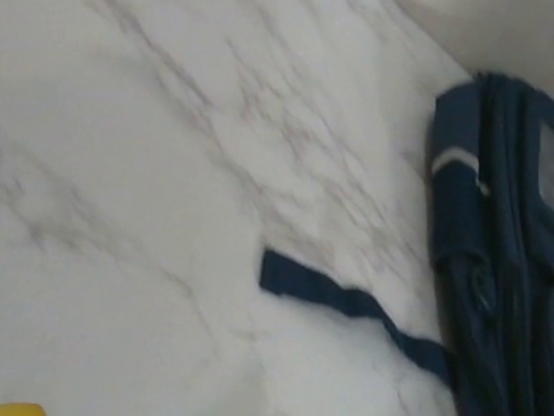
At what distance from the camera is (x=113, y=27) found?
32.7 cm

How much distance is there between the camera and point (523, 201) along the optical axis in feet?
1.44

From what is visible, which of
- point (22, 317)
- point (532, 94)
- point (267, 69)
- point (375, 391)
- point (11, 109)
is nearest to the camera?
point (22, 317)

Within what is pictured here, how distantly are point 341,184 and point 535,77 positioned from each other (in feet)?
1.01

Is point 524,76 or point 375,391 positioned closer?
point 375,391

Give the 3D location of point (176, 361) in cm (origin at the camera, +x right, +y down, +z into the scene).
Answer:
(-4.3, 6.7, 26.9)

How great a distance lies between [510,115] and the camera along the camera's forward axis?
1.545 feet

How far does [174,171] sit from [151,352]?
0.302ft

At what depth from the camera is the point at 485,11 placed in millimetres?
536

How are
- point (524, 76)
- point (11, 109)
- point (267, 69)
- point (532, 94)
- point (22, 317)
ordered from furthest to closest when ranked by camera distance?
point (524, 76) > point (532, 94) > point (267, 69) > point (11, 109) > point (22, 317)

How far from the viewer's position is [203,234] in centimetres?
30.7

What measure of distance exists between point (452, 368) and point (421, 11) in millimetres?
327

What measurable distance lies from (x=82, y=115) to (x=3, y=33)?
45 millimetres

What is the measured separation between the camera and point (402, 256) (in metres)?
0.40

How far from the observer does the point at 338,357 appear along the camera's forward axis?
1.078 ft

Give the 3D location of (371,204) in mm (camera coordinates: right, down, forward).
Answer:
(63, -2, 403)

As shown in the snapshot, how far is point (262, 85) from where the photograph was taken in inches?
15.09

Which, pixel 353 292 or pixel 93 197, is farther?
pixel 353 292

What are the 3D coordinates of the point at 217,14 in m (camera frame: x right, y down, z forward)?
(-0.034, -0.115, 0.382)

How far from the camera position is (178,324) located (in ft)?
0.91

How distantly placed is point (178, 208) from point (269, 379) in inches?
3.67

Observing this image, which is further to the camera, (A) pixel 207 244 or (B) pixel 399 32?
(B) pixel 399 32

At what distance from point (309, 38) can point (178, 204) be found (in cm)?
18.9
